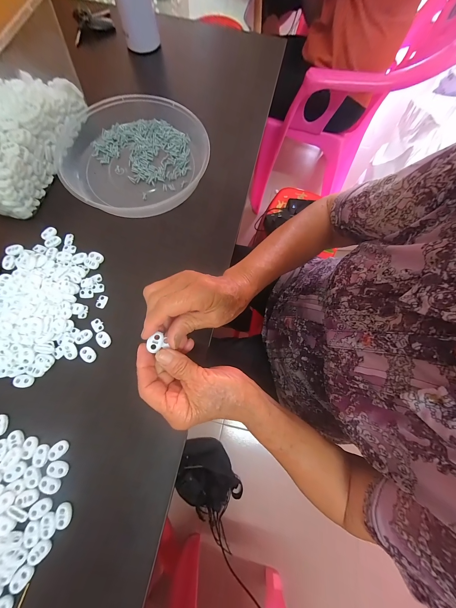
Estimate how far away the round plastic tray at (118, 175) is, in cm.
36.1
